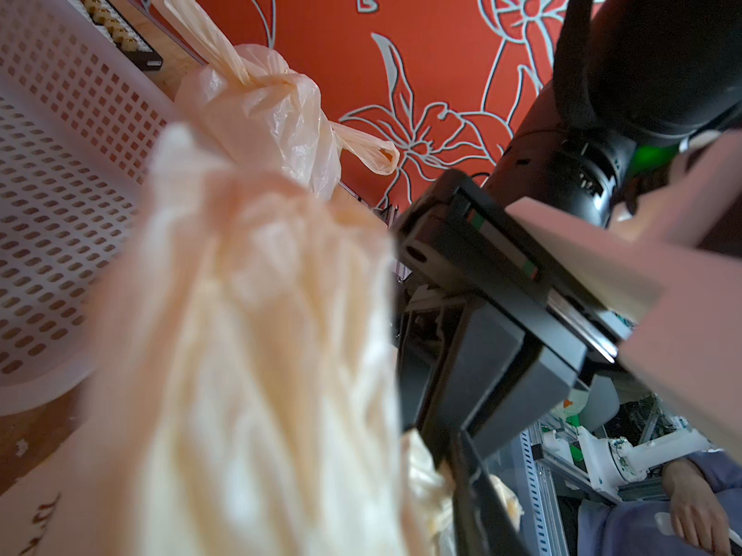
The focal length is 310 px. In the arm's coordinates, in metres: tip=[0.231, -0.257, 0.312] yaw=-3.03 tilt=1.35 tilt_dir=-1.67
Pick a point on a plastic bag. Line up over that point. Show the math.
Plastic bag: pixel (247, 101)
Going straight down, the gripper lands at: (155, 545)
Gap right in the picture ≈ -0.120 m (measured in the arm's xy plane; from this camera angle, the point appears right of the landing spot)
Gap up in the picture ≈ 0.315 m
Picture right, in the arm's axes = (cos(yaw), sin(yaw)) = (cos(-3.03), sin(-3.03)) = (-0.994, -0.111)
Picture up, in the arm's axes = (-sin(yaw), cos(yaw)) = (0.111, -0.994)
Move = gap right · picture right + gap up · picture up = -0.120 · (-0.994, -0.111) + 0.315 · (0.111, -0.994) = (0.154, -0.300) m
New position = tip + move = (0.231, -0.257) + (0.154, -0.300) = (0.385, -0.557) m
Distance to move = √(0.154² + (-0.300)²) = 0.337 m
Lined up before the move (within 0.02 m)? 0.337 ≥ 0.02, so no
